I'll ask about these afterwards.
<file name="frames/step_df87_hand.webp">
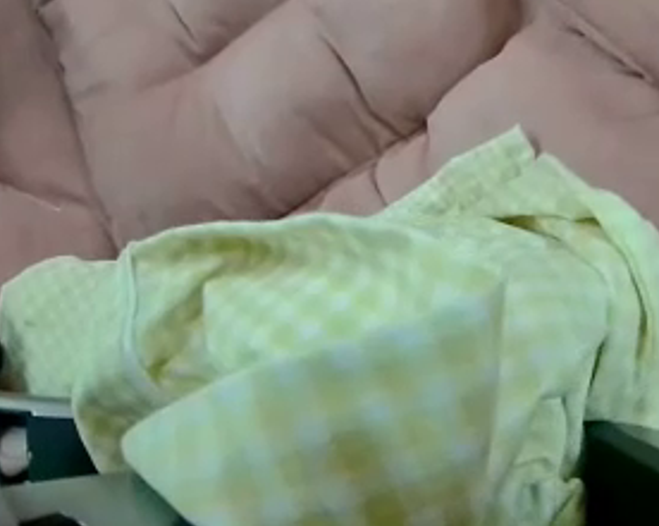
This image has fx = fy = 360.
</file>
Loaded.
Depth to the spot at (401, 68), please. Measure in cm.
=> around 21.3 cm
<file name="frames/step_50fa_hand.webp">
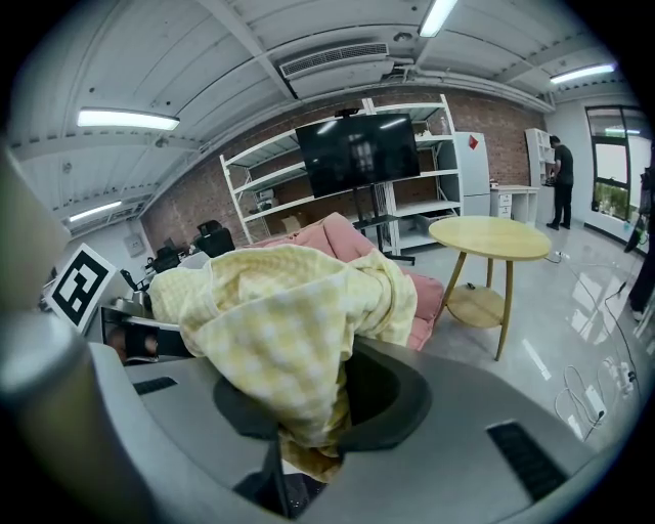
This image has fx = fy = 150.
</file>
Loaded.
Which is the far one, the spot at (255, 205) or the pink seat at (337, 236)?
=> the spot at (255, 205)
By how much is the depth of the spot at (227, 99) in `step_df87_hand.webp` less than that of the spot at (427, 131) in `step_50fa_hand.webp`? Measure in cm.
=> 112.3 cm
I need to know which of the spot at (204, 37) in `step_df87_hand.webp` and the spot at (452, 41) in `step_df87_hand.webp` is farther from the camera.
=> the spot at (204, 37) in `step_df87_hand.webp`
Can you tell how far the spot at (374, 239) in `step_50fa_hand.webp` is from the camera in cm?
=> around 240.2 cm
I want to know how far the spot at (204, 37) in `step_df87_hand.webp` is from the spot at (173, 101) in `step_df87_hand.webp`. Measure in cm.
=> around 5.6 cm
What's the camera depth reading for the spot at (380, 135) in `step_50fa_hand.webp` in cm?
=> around 129.5 cm
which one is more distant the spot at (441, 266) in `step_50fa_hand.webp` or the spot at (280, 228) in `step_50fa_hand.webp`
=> the spot at (280, 228) in `step_50fa_hand.webp`
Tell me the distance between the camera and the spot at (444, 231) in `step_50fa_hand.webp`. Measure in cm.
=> around 62.9 cm
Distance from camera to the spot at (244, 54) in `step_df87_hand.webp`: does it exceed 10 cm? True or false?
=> true
